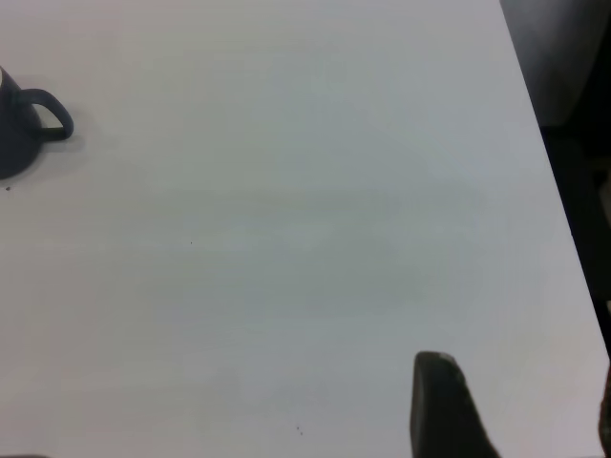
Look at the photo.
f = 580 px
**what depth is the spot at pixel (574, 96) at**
About 34.1 inches from the camera.

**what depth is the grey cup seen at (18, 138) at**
About 20.5 inches from the camera.

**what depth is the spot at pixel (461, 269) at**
About 19.9 inches from the camera.

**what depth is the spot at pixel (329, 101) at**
About 23.3 inches from the camera.

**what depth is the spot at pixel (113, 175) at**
About 21.7 inches from the camera.

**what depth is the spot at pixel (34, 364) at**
About 18.4 inches from the camera.

